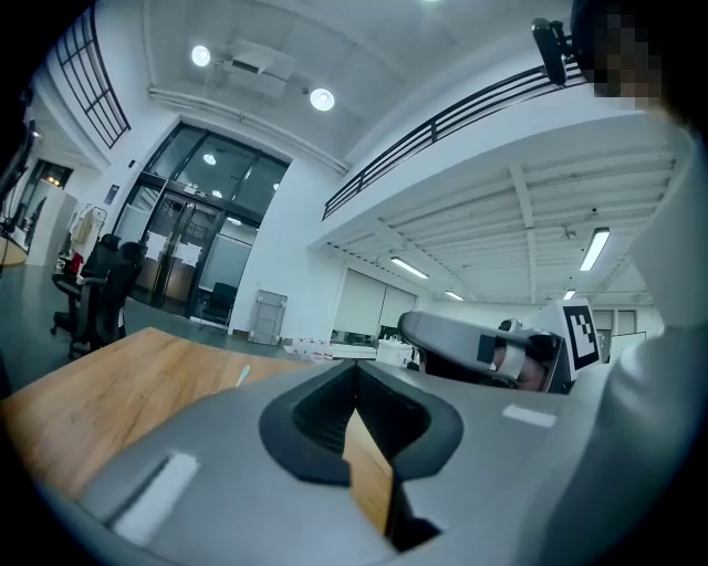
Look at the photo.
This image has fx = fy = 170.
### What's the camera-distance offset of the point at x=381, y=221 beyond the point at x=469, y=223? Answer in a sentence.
Seen from the camera, the point at x=381, y=221 lies further off than the point at x=469, y=223 by about 0.57 m.

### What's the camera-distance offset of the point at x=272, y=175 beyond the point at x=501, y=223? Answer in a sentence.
Seen from the camera, the point at x=272, y=175 lies further off than the point at x=501, y=223 by about 2.04 m.

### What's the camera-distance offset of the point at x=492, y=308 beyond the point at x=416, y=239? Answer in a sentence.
Seen from the camera, the point at x=492, y=308 lies further off than the point at x=416, y=239 by about 1.87 m.

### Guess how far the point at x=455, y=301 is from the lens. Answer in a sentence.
In camera coordinates, the point at x=455, y=301 has a depth of 5.84 m.

